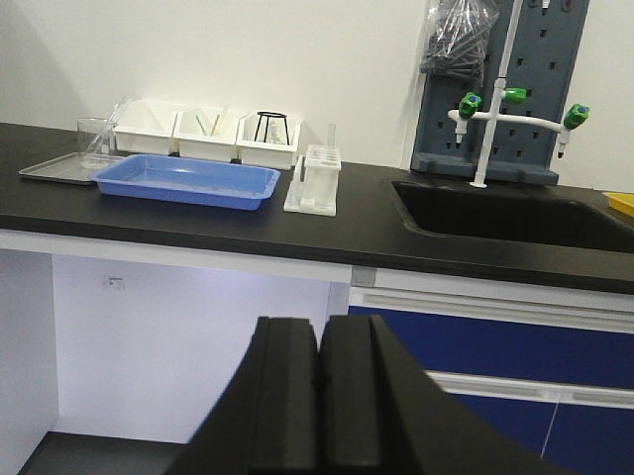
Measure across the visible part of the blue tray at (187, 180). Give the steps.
Actual size ≈ 32.7 cm
Opposite edges: (100, 170), (272, 190)
Size in the image = √((272 - 100)² + (190 - 170)²) = 173 px
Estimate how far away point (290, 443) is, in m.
0.07
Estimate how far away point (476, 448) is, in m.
0.07
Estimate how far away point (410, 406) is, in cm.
8.1
